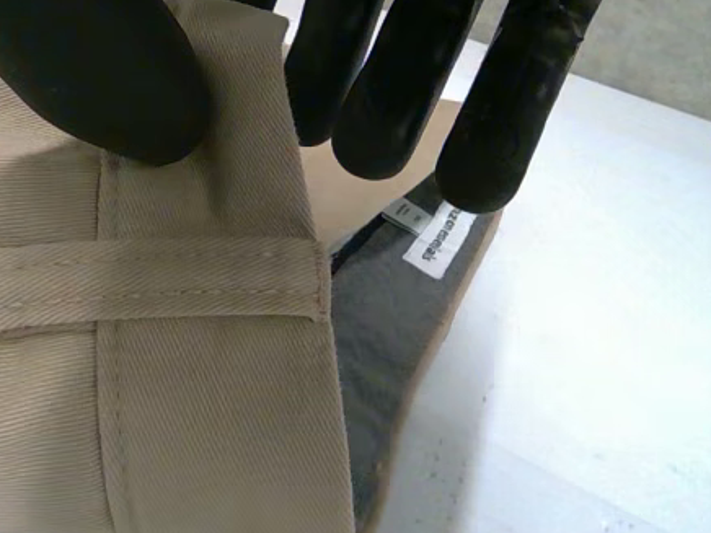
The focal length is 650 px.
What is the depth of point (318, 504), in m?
0.104
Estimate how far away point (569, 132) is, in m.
0.466
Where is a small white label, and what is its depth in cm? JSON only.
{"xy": [403, 214], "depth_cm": 29.4}
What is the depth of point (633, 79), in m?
0.623
